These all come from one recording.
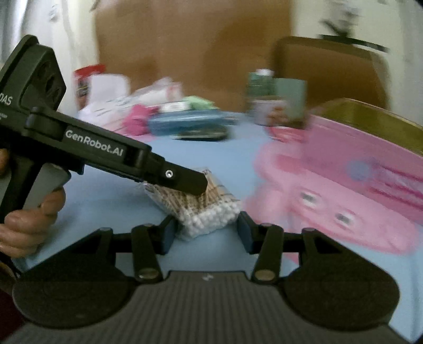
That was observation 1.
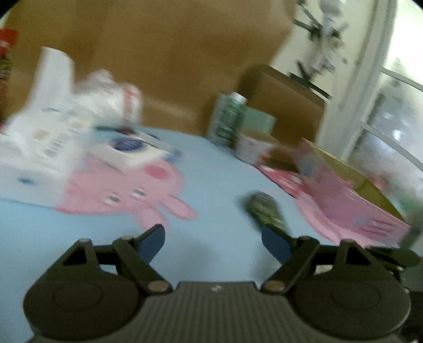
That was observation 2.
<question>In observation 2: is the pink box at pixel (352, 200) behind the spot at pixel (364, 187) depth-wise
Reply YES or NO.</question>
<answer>NO.</answer>
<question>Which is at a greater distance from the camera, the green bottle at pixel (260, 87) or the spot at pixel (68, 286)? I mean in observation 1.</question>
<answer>The green bottle at pixel (260, 87).</answer>
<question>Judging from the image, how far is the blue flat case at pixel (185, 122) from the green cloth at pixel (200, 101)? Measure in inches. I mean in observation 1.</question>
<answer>3.1 in.</answer>
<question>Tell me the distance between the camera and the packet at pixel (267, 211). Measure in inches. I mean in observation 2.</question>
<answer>9.1 in.</answer>
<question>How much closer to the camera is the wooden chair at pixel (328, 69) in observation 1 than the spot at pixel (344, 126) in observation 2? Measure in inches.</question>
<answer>11.0 in.</answer>
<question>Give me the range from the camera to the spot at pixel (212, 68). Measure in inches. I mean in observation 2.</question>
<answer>16.2 in.</answer>
